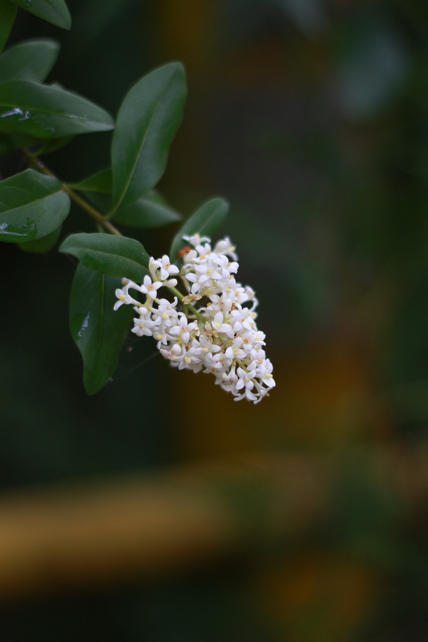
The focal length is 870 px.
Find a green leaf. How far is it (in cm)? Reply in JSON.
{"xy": [146, 132], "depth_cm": 25.6}
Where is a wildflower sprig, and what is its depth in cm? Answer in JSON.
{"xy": [205, 325], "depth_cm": 23.8}
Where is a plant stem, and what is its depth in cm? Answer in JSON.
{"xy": [72, 194], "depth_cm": 25.0}
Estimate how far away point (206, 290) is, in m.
0.24
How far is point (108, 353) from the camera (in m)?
0.24
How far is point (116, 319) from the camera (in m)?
0.24
